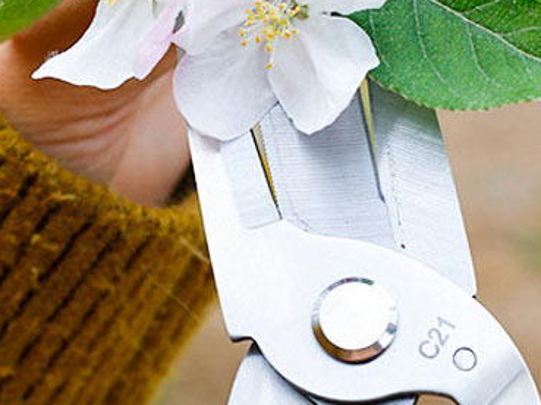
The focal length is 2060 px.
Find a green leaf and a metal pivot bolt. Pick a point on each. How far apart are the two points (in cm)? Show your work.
Green leaf: at (469, 18), depth ≈ 35.8 cm
Metal pivot bolt: at (355, 319), depth ≈ 38.6 cm
Gap across the image ≈ 5.8 cm
Depth gap = 38.6 - 35.8 = 2.8 cm
Straight-line distance = √(gap across the image² + depth gap²) = √(5.8² + 2.8²) = 6.4 cm
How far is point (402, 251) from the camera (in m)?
0.399
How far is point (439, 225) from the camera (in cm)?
40.1
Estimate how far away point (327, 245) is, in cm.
39.5
